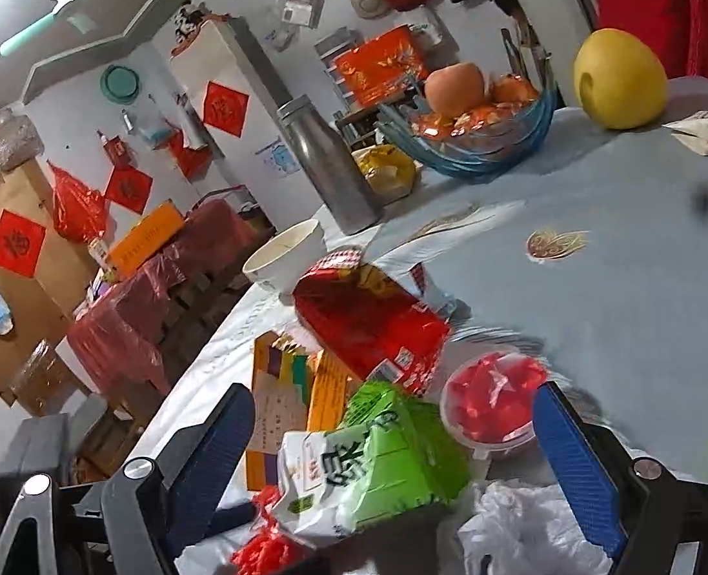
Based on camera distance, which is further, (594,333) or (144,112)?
(144,112)

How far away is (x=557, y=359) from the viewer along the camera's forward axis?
7.57 inches

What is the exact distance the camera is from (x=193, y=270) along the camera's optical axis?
5.738 ft

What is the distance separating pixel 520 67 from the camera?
1.916 meters

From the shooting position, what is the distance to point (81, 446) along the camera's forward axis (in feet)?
4.697

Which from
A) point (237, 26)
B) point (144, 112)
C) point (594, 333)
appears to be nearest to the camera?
point (594, 333)

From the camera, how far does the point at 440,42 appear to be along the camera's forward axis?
1.943 metres

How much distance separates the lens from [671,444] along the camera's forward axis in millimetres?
116

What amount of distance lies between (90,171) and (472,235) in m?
2.798

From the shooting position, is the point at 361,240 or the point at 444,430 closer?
the point at 444,430

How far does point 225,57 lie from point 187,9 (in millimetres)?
578

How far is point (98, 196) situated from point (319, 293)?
268.4cm

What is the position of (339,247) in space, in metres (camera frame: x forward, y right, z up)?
(0.525, -0.020, 0.053)

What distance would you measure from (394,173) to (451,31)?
2.018m

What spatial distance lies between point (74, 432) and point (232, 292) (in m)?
1.264

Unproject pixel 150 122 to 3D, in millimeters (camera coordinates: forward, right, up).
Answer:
(2661, -1649, 1283)

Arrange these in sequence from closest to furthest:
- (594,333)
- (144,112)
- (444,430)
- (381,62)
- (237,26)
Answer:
(444,430) → (594,333) → (381,62) → (237,26) → (144,112)

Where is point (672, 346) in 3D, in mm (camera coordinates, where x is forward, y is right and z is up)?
(150, 157, -31)

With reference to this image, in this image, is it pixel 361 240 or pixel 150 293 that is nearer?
pixel 361 240

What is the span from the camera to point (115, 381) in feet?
5.707

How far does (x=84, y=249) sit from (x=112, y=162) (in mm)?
695

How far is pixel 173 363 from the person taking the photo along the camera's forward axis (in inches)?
59.74

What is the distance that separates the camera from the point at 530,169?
0.402 m
